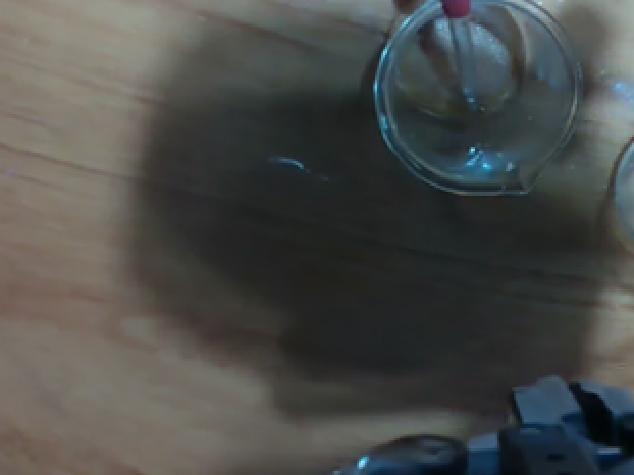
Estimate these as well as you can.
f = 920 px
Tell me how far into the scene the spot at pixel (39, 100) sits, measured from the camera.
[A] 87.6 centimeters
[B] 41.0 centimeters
[B] 41.0 centimeters
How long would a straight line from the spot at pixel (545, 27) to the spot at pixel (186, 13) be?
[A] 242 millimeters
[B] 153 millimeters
[B] 153 millimeters
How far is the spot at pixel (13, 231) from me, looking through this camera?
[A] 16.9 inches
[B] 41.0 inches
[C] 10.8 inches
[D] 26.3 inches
[A] 16.9 inches
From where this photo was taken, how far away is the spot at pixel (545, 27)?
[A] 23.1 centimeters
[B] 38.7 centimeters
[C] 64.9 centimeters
[B] 38.7 centimeters
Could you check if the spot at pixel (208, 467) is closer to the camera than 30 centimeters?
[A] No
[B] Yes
[A] No
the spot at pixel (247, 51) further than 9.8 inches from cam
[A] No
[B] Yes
[B] Yes
